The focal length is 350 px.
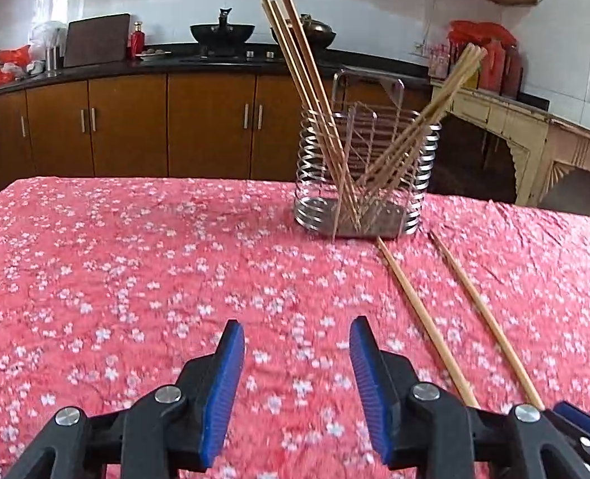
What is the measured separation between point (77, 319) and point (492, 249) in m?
0.44

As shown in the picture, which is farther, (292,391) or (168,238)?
(168,238)

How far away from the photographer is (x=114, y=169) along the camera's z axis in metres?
1.41

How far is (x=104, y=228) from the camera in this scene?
0.33m

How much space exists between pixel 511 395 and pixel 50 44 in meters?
2.36

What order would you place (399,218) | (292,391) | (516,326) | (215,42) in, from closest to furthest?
(292,391) → (516,326) → (399,218) → (215,42)

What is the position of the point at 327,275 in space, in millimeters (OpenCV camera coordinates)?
(28, 31, 299)

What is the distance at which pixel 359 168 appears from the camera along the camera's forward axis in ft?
1.13

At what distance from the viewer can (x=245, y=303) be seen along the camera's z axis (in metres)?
0.26

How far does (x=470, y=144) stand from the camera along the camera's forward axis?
1.48 m

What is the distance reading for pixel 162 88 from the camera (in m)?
1.26

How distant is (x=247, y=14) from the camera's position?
159.1 centimetres

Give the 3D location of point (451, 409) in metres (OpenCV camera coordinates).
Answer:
(0.036, 0.040, 0.067)

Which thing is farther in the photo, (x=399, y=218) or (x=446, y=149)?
(x=446, y=149)

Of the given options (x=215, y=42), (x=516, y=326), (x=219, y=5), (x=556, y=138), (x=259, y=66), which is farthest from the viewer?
(x=219, y=5)

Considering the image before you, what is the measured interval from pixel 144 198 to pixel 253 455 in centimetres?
33.7

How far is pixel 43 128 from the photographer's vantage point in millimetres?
1246

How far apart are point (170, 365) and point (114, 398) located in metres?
0.04

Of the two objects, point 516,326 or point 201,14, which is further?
point 201,14

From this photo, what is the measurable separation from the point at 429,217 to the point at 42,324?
0.44 m

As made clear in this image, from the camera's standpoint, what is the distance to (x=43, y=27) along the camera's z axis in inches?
52.90

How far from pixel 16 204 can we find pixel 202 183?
10.52 inches

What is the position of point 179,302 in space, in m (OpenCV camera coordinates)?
(-0.088, 0.048, 0.250)
